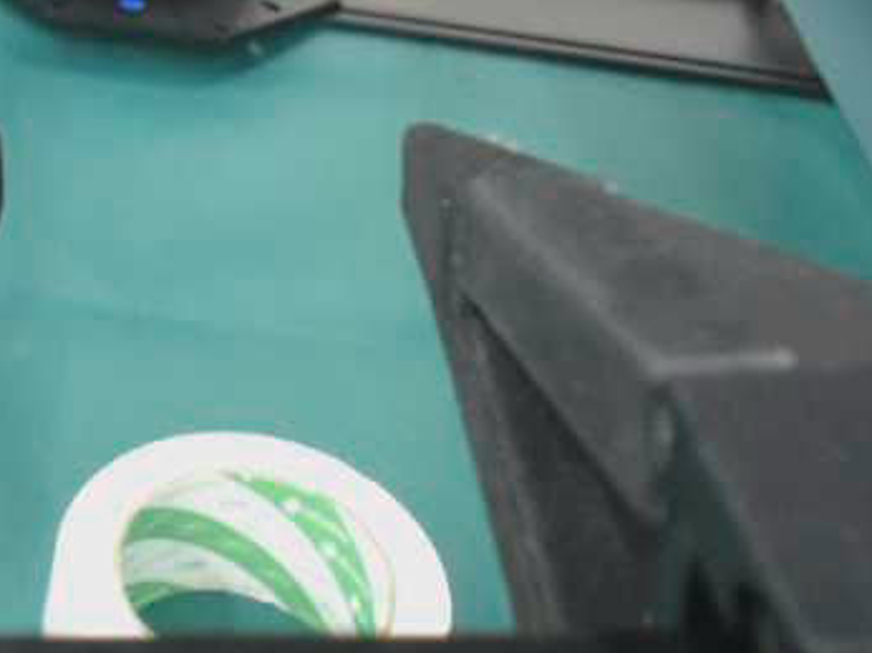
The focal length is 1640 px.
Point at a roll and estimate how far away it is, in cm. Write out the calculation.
Position in the image: (248, 543)
Opposite edges: (56, 534), (424, 534)
Apparent size = 424 - 56 = 368 px
Physical size ≈ 10.6 cm
Depth = focal length × physical size / apparent size = 1640 × 10.6 / 368 = 47.2 cm
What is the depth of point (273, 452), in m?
0.493
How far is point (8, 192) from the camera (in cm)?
68.1
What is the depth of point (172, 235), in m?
0.675
